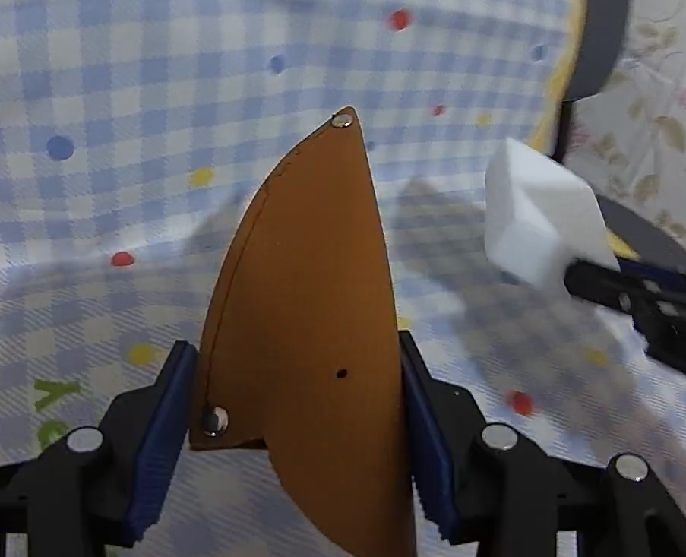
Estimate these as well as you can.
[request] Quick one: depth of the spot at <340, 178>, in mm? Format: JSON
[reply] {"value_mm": 110}
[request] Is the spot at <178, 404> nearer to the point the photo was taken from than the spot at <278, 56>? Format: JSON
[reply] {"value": true}
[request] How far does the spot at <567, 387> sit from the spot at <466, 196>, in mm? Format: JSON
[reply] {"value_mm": 195}
